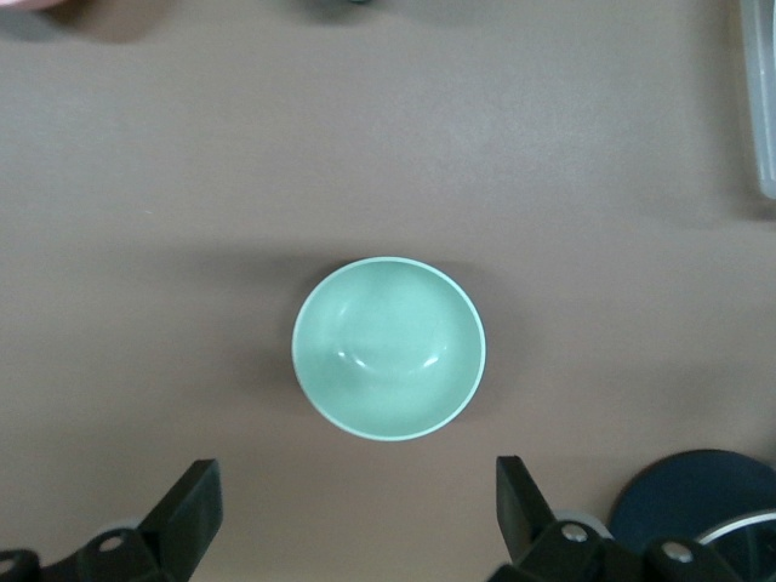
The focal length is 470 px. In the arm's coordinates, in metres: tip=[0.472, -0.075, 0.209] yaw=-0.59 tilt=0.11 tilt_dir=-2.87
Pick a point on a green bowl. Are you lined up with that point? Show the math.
Green bowl: at (389, 342)
Where the gripper would land: (393, 315)
Gap right in the picture ≈ -0.003 m
Gap up in the picture ≈ -0.022 m
Picture right, in the arm's axes = (cos(yaw), sin(yaw)) = (cos(-0.59), sin(-0.59)) = (0.831, -0.556)
Picture up, in the arm's axes = (-sin(yaw), cos(yaw)) = (0.556, 0.831)
Move = gap right · picture right + gap up · picture up = -0.003 · (0.831, -0.556) + (-0.022) · (0.556, 0.831) = (-0.015, -0.017) m
New position = tip + move = (0.472, -0.075) + (-0.015, -0.017) = (0.457, -0.092) m
Distance to move = √((-0.015)² + (-0.017)²) = 0.023 m
Lined up (within 0.02 m)? 0.023 ≥ 0.02, so no
